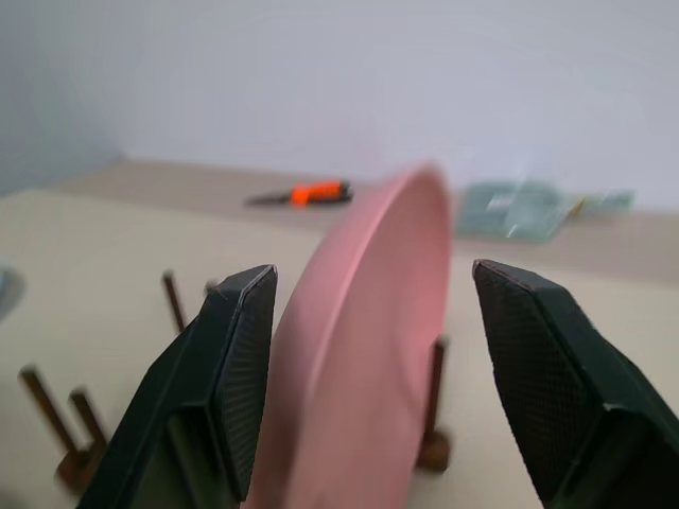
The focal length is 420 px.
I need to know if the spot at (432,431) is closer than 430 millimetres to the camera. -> yep
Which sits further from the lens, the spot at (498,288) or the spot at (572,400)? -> the spot at (498,288)
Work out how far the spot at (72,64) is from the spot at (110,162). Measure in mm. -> approx. 194 millimetres
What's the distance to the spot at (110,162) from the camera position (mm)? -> approx. 852 millimetres
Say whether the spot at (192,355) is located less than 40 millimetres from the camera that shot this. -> nope
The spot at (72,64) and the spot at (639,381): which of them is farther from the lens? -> the spot at (72,64)
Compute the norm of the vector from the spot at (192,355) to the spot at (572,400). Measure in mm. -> approx. 58 millimetres
